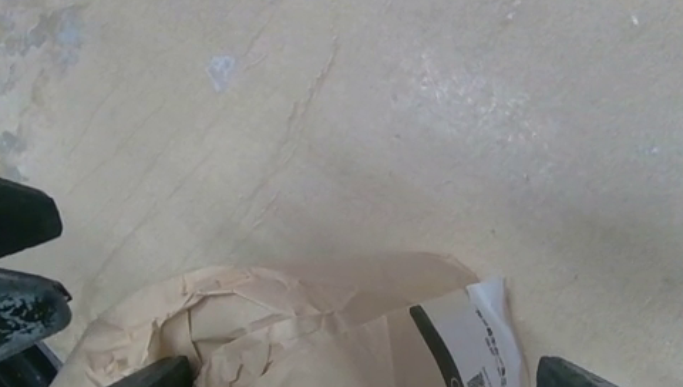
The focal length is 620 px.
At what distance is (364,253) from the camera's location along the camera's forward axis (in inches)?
9.98

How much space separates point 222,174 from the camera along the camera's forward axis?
291 millimetres

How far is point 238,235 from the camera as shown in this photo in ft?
0.934

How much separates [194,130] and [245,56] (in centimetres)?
4.4

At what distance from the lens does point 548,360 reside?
0.136 meters

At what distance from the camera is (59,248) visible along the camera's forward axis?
0.341 metres

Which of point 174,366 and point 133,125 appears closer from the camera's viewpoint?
point 174,366

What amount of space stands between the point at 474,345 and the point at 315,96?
135mm

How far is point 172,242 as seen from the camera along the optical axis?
30.3 centimetres

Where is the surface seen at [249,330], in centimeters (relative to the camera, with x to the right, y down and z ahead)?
(-2.0, 3.0, 13.7)

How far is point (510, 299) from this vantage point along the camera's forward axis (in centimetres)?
22.5

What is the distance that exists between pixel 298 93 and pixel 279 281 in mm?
146

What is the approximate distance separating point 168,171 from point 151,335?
6.68 inches

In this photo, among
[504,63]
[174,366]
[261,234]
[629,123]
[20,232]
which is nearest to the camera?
[174,366]

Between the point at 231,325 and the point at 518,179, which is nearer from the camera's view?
the point at 231,325

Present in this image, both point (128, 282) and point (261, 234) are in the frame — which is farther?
point (128, 282)

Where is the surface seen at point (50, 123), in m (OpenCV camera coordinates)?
(-0.160, -0.039, 0.349)

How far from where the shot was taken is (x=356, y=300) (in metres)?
0.146

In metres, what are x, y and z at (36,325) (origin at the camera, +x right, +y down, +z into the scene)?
(-0.072, 0.031, 0.147)

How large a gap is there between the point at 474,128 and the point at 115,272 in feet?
0.649

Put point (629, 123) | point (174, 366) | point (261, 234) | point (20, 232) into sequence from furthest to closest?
point (261, 234)
point (629, 123)
point (20, 232)
point (174, 366)

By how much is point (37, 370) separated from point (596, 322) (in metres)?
0.288

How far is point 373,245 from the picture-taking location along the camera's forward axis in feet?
0.829
